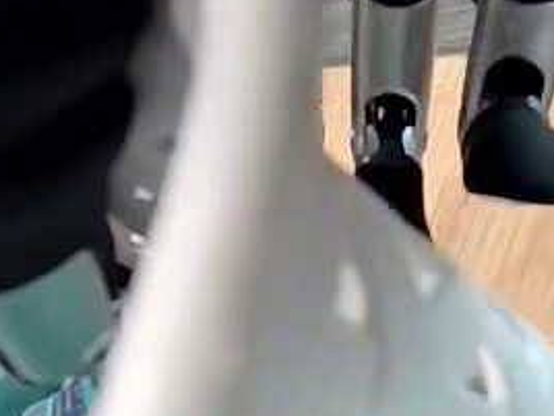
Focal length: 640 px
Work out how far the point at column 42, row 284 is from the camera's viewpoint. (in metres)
About 0.075 metres.
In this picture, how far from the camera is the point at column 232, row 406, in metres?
About 0.048 metres.
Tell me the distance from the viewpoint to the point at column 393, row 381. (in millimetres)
About 60 millimetres.
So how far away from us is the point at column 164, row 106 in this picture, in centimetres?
About 6.4 centimetres.
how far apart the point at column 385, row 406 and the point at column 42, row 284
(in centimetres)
About 4.0 centimetres.
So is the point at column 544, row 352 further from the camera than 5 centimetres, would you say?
Yes.
